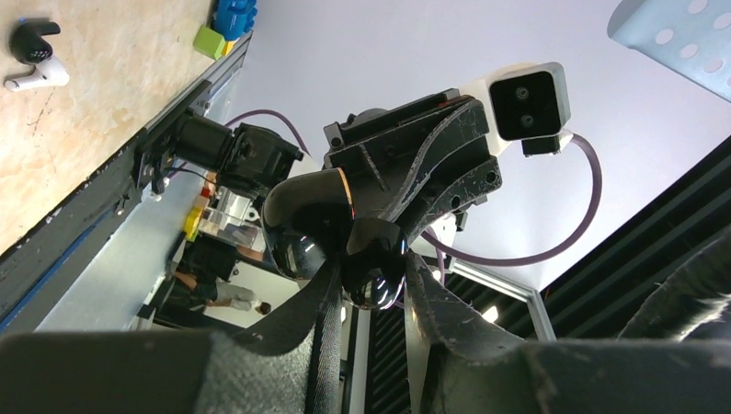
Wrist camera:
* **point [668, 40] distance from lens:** 496 millimetres
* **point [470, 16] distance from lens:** 684 millimetres
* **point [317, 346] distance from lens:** 73 millimetres
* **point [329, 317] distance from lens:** 94 millimetres
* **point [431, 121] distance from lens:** 237 millimetres
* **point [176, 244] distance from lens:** 888 millimetres
